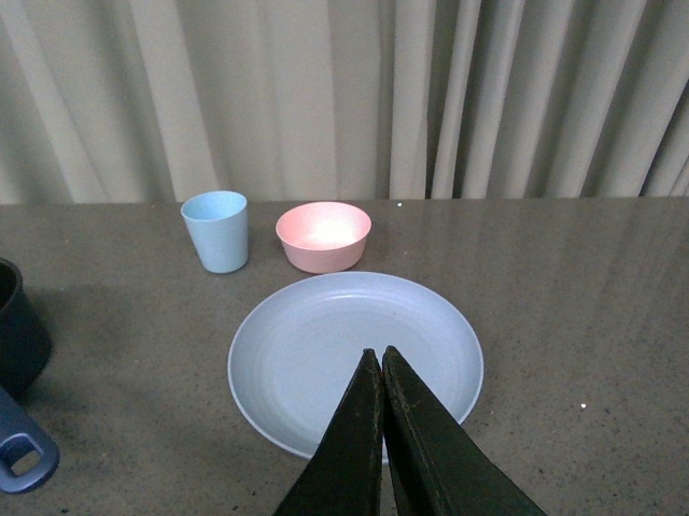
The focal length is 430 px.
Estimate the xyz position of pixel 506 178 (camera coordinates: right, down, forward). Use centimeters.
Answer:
(26.2, -13.6, 69.2)

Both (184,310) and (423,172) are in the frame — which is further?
(423,172)

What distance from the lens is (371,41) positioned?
58.1 cm

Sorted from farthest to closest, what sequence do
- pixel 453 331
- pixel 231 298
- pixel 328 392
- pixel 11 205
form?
pixel 11 205, pixel 231 298, pixel 453 331, pixel 328 392

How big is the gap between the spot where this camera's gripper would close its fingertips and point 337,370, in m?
0.296

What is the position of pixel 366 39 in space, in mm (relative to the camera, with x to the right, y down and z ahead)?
(29, -303, 576)

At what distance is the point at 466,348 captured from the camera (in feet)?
1.270

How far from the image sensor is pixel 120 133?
2.093ft

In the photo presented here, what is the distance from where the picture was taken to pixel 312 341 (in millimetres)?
415

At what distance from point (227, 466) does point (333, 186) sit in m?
0.456

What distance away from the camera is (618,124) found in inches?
25.20

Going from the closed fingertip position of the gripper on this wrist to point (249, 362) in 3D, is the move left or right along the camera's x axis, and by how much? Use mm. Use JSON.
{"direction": "left", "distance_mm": 92}

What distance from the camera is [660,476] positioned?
1.020ft

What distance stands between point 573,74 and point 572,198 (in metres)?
0.191

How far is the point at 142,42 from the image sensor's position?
54.9cm

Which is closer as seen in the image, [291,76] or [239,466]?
[239,466]

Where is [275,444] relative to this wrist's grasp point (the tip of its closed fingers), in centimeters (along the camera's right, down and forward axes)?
(-5.7, 10.6, 20.2)

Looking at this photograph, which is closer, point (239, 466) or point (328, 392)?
point (239, 466)

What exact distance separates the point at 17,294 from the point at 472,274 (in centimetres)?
46.7

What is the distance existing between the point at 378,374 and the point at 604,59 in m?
0.662

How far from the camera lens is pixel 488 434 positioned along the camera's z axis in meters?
0.339

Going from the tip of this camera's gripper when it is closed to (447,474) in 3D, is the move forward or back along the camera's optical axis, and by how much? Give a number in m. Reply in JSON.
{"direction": "back", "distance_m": 0.038}

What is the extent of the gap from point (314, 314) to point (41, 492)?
259 millimetres

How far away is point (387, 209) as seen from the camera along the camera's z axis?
2.190 ft

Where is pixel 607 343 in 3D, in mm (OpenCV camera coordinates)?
(262, 80, 423)

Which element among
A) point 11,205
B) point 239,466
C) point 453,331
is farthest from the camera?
point 11,205

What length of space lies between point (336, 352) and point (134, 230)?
0.390 m
